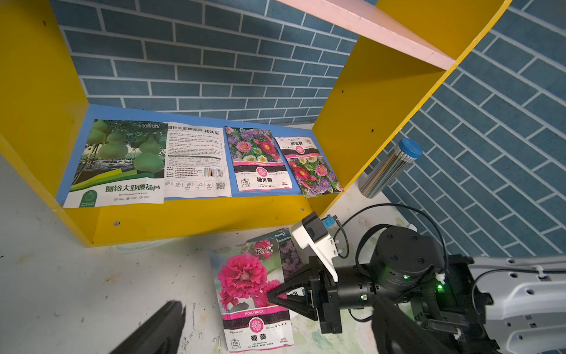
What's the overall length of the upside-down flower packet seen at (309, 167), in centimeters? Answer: 16.7 centimeters
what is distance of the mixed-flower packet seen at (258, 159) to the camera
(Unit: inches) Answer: 16.5 inches
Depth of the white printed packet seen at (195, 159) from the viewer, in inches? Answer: 14.2 inches
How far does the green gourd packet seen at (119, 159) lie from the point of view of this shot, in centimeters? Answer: 31.0 centimeters
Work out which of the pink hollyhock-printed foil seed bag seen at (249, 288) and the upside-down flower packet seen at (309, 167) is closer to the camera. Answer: The pink hollyhock-printed foil seed bag
